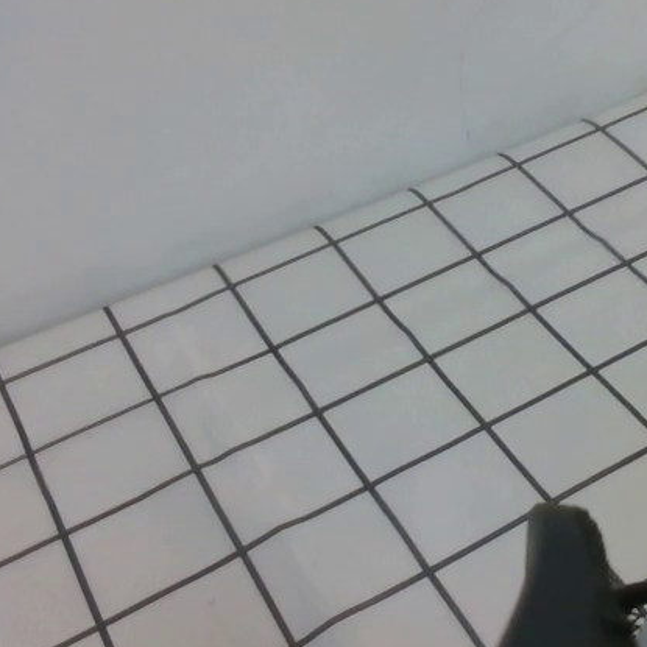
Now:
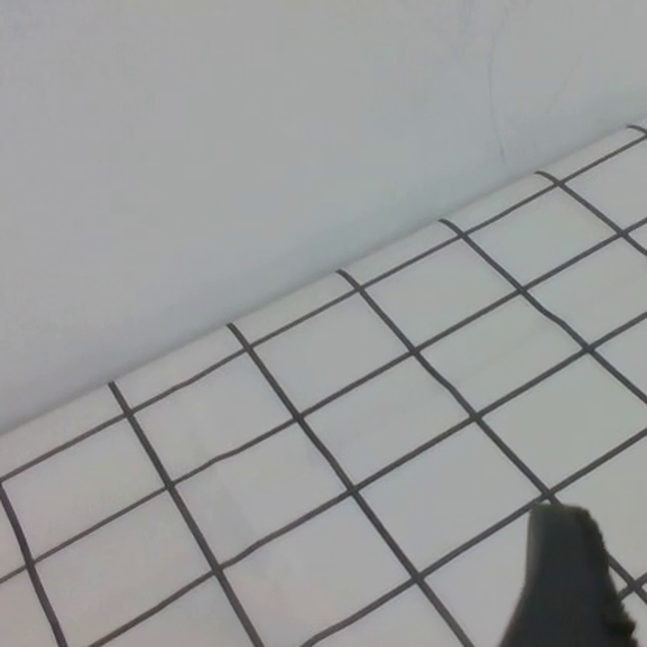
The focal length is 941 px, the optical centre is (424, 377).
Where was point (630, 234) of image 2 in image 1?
[575, 214]
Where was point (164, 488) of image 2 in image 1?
[151, 399]
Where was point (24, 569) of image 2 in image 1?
[24, 458]
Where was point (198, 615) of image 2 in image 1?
[178, 503]
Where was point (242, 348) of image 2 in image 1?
[225, 286]
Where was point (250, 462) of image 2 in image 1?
[229, 382]
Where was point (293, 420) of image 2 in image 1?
[269, 350]
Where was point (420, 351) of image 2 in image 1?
[383, 300]
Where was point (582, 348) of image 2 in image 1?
[525, 308]
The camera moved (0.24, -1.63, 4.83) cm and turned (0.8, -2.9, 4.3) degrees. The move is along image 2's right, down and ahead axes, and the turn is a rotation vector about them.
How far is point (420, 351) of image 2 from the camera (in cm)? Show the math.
Match in image 1: (383, 300)
Lens distortion: small
Without the rotation = (383, 300) rotated by (-0.8, 2.9, -4.3) degrees = (425, 315)
Disparity in y = 315 − 351 = -36 px
Pixels from centre = 315 − 377 = -62 px
Depth = (focal length × move down − pixels from centre × move ahead) ÷ disparity = (941 × (-1.63) − (-62) × 4.83) ÷ (-36) = (-1533.83 − (-299.46)) ÷ (-36) = -1234.37 ÷ (-36) = 34.3 cm
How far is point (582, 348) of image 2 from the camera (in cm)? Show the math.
Match in image 1: (525, 308)
Lens distortion: small
Without the rotation = (525, 308) rotated by (-0.8, 2.9, -4.3) degrees = (568, 312)
Disparity in y = 312 − 348 = -36 px
Pixels from centre = 312 − 377 = -65 px
Depth = (focal length × move down − pixels from centre × move ahead) ÷ disparity = (941 × (-1.63) − (-65) × 4.83) ÷ (-36) = (-1533.83 − (-313.95)) ÷ (-36) = -1219.88 ÷ (-36) = 33.9 cm
